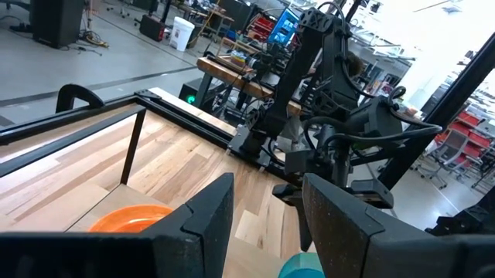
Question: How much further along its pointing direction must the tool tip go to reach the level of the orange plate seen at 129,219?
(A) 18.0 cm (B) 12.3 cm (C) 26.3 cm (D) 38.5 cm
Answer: A

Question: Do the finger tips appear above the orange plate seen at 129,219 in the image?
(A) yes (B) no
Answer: A

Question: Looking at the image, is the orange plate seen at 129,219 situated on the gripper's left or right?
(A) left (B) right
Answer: A

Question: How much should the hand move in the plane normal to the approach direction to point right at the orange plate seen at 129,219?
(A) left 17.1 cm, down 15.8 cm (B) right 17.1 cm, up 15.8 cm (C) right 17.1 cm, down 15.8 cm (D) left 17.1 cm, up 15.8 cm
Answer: A

